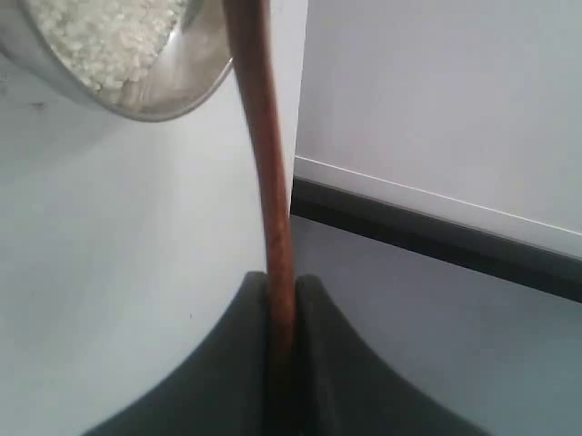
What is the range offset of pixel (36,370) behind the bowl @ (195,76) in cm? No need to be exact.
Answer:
4 cm.
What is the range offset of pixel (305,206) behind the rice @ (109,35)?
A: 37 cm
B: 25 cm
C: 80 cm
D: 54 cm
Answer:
C
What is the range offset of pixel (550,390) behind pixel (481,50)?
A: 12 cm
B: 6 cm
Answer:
A
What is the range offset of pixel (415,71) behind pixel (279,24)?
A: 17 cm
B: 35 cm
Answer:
B
